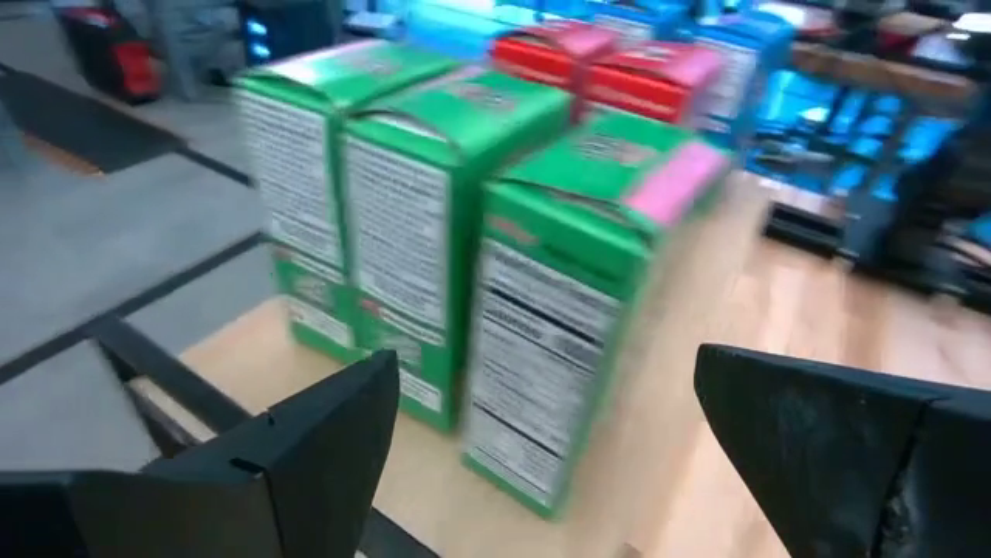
> Suppose you trimmed away the right half of the picture. Would most of the blue box at [751, 36] remain?
no
> Which side edge of the image, right or left, would the blue box at [751, 36] reach first if pushed sideways along the shortest route out?
right
